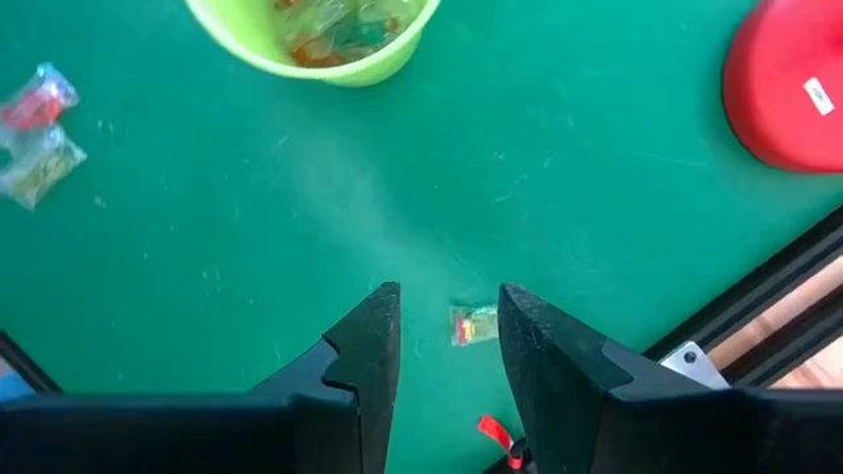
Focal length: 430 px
Q: The gripper needs to line up with the lime green cup at (239,20); what side-to-side move does that take? Roughly is fine.
A: Left by 0.12 m.
Q: Tell me whether the lime green cup at (239,20) is above or below the gripper axis in the wrist view, and how far. Roughly is fine.
A: Up by 0.09 m.
Q: How far is the lime green cup at (239,20) in front of your fingers, counting only the gripper's forward direction? Roughly is fine.
A: Approximately 0.18 m.
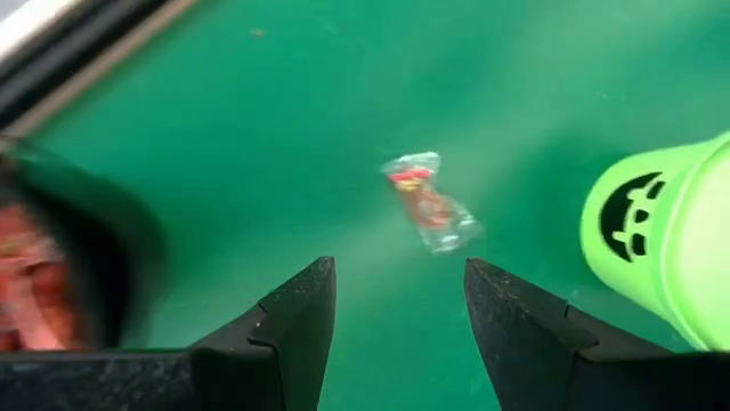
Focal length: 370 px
Q: The gripper needs to line up with the green cup at (655,220); what side-to-side move does that take? Roughly is fine.
A: Right by 0.15 m.
Q: How far is the green cup at (655,220) in front of your fingers, counting only the gripper's forward direction? Roughly is fine.
A: Approximately 0.09 m.
